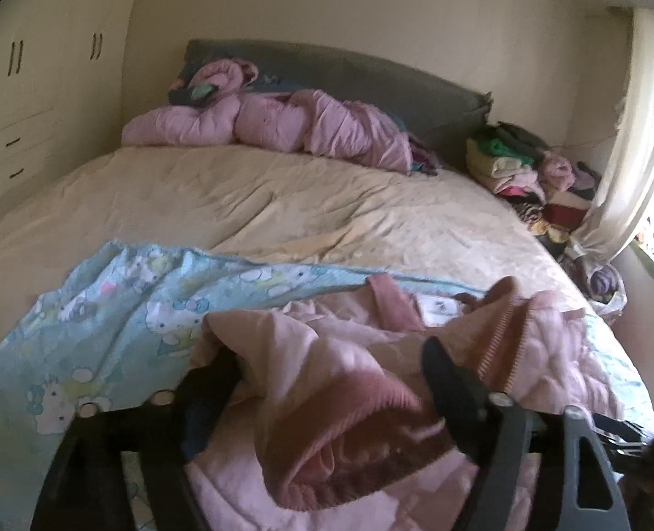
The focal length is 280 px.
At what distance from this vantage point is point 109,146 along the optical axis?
172.8 cm

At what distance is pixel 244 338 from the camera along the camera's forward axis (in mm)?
97

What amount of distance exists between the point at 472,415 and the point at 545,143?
214.8 cm

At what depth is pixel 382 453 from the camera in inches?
3.50

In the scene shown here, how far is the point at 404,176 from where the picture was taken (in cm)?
118.3

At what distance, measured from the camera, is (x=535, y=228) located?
52.87 inches

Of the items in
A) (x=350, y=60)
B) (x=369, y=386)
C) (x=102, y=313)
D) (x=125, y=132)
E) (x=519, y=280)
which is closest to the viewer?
(x=369, y=386)

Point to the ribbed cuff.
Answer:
(354, 418)

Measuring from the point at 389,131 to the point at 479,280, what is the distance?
778 millimetres

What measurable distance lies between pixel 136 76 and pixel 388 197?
2.290m

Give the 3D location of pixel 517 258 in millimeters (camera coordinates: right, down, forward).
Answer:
(600, -25, 746)

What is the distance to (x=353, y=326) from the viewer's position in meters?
0.291

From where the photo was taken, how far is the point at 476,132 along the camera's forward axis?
1611mm

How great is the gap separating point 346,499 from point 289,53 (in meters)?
2.011

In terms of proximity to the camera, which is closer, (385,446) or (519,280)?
(385,446)

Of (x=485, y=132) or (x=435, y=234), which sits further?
(x=485, y=132)

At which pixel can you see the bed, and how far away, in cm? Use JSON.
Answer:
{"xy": [285, 202], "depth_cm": 70.4}

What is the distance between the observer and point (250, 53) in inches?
55.76

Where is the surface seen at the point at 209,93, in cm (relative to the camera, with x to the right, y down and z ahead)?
(-54.8, -80.6, 106.0)
